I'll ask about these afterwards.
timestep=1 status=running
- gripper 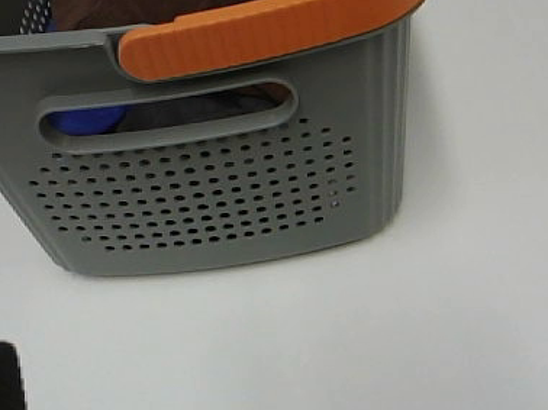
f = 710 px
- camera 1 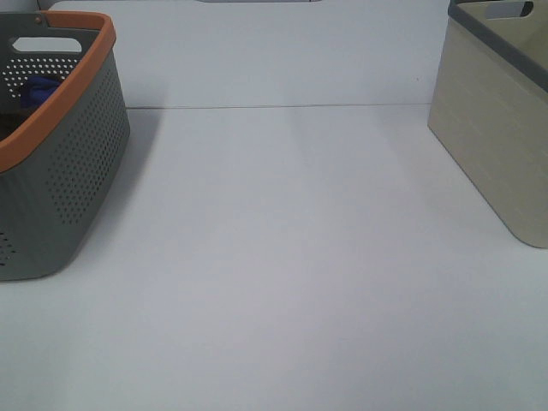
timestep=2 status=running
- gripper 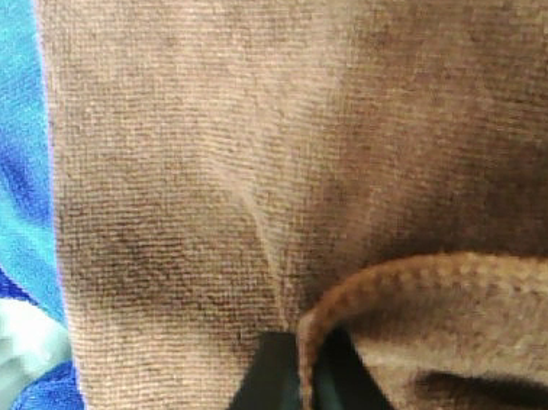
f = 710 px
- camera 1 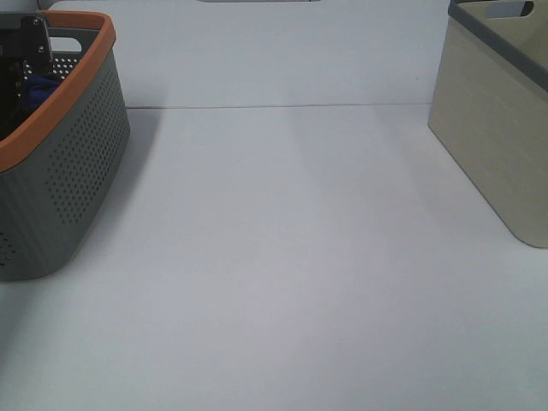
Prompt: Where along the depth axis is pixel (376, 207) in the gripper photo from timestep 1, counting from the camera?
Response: approximately 41.8 cm

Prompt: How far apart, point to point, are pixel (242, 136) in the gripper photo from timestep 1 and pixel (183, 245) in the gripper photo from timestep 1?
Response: approximately 9.7 cm

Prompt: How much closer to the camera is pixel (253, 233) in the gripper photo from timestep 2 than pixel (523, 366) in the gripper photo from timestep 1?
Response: 22.6 cm

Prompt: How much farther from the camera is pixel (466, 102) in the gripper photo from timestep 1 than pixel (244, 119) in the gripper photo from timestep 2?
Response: 36.5 cm

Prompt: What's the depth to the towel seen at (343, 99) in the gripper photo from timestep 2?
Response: approximately 13.1 cm

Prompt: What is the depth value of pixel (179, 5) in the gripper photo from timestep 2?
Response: approximately 14.6 cm

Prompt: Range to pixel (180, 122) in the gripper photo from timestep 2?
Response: approximately 15.4 cm

